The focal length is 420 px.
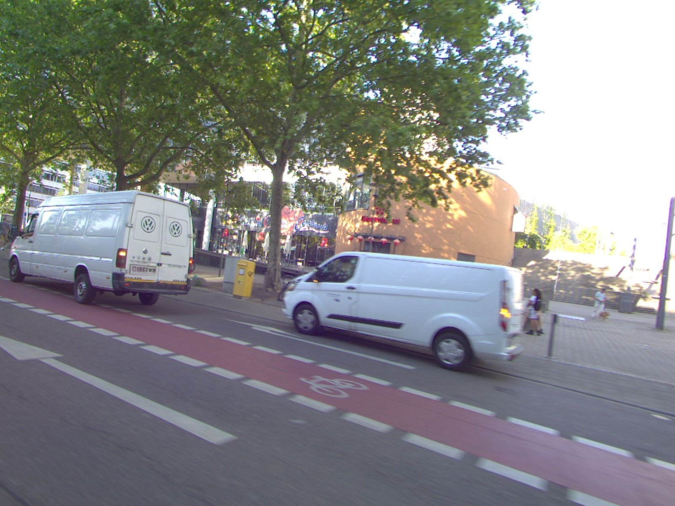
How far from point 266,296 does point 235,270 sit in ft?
5.29

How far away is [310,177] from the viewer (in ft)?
73.1

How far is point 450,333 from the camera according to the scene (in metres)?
7.76

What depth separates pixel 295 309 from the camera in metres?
9.63

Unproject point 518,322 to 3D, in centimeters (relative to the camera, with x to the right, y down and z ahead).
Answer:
(334, 124, 782)

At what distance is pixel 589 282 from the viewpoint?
1627 inches

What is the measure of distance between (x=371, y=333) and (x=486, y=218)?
3457 cm

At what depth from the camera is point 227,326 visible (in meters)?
9.10

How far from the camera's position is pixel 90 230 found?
30.7 feet

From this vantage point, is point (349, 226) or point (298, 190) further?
point (349, 226)

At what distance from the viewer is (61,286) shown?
12205 millimetres

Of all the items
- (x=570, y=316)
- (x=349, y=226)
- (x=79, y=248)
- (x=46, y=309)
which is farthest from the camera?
(x=349, y=226)

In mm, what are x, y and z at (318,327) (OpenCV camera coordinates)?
(-434, 1611, 9256)

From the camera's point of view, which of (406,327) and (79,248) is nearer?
(406,327)

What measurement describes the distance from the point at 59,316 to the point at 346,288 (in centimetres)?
560

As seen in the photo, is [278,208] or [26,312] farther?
[278,208]

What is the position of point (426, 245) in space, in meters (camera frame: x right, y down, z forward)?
(7.72, -0.64, 36.81)

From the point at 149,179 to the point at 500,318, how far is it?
27.3m

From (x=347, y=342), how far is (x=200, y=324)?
3273 mm

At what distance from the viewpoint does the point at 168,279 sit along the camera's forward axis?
9240mm

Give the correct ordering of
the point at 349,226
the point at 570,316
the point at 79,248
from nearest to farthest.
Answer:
the point at 79,248
the point at 570,316
the point at 349,226

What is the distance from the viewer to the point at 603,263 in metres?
49.7

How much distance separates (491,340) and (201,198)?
2459 cm
